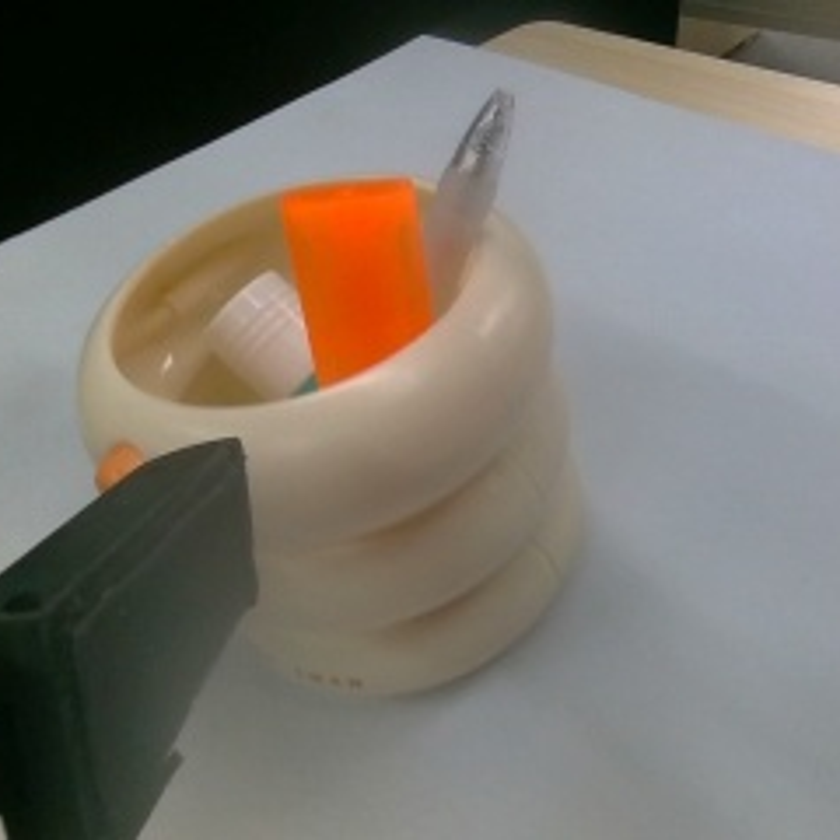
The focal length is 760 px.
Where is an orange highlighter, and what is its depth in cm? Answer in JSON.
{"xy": [355, 225], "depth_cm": 13.3}
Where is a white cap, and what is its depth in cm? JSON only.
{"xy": [257, 330], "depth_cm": 18.0}
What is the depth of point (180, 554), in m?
0.075
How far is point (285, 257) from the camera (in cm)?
19.5
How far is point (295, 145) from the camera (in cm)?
43.0
